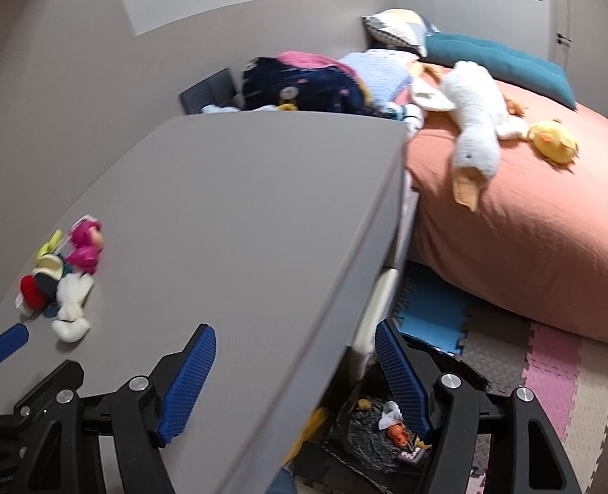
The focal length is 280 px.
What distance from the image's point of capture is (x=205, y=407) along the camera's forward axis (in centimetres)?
14.9

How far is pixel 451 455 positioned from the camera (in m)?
0.045

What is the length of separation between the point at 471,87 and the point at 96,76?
1.091 m

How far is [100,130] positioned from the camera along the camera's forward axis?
0.392m

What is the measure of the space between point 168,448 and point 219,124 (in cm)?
45.5

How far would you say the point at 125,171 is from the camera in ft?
1.309

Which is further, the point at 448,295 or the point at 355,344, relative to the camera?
the point at 448,295

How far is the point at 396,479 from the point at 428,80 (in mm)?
1648

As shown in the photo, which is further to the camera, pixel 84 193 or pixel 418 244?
pixel 418 244

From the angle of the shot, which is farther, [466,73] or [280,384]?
[466,73]

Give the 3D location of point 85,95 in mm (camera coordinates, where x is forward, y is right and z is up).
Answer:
(333, -397, 284)

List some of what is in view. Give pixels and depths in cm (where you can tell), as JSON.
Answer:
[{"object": "white goose plush", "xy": [475, 114], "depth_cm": 68.6}, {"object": "small yellow duck", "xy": [552, 144]}, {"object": "bed", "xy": [534, 232], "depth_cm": 57.1}, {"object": "bin", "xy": [367, 440], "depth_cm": 66.3}]

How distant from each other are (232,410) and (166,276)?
0.440 feet

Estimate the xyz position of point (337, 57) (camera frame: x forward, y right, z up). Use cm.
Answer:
(111.9, 16.8, 92.2)

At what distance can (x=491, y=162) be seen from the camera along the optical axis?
574mm

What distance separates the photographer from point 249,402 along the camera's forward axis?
14.9 centimetres

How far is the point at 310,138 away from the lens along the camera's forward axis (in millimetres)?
330

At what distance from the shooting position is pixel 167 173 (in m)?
0.349
